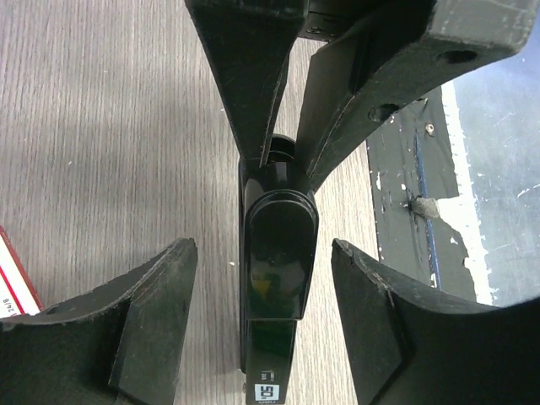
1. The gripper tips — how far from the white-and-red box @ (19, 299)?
13.6 centimetres
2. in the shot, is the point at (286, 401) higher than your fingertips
no
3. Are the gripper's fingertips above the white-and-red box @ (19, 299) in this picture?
yes
